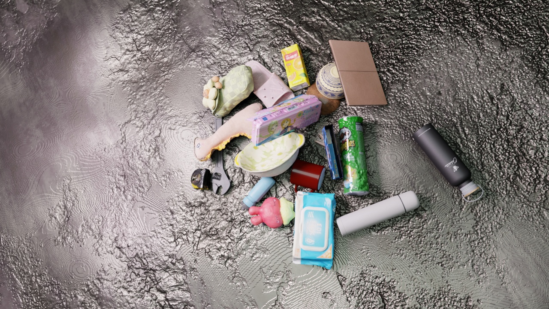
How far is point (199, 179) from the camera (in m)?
1.203
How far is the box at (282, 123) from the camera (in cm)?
113.8
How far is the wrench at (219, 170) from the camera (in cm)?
124.6
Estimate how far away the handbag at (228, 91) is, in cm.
121.7
